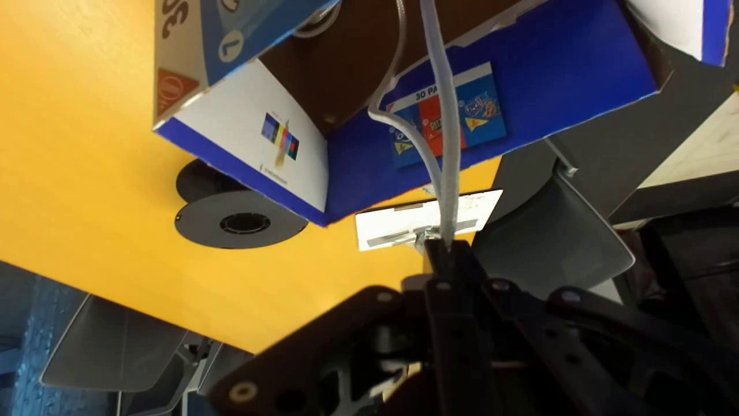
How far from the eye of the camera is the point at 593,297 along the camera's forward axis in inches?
4.64

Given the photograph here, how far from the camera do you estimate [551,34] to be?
0.259 metres

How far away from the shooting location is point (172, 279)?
38.28 inches

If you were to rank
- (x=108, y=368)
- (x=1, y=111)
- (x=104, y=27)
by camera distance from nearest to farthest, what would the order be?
(x=104, y=27), (x=1, y=111), (x=108, y=368)

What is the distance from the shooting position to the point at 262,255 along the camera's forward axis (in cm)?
92.7

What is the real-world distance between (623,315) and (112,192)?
0.695m

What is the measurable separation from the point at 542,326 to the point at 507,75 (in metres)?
0.203

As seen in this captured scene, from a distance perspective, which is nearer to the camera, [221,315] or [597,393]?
[597,393]

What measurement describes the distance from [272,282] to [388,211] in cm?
43.8

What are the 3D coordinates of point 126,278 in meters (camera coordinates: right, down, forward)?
(-0.535, 0.150, 0.925)

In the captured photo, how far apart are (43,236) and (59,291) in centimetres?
280.1

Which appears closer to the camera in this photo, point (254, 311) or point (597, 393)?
point (597, 393)

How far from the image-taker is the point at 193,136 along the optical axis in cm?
21.5

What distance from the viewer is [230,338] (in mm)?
1568

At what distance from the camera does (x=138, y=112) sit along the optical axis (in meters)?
0.502

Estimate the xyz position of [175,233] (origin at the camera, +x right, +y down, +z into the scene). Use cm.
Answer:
(-36.1, 4.3, 78.0)

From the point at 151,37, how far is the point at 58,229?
46.2 cm

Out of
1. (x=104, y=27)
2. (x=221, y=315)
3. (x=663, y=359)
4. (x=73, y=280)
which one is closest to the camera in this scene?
(x=663, y=359)

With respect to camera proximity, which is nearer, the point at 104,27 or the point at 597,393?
the point at 597,393

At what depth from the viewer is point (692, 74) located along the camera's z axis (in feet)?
7.189

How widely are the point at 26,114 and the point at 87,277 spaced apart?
519mm

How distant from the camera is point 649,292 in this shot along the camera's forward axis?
3871 mm

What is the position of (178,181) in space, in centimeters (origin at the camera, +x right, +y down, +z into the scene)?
(-28.4, -4.2, 62.2)
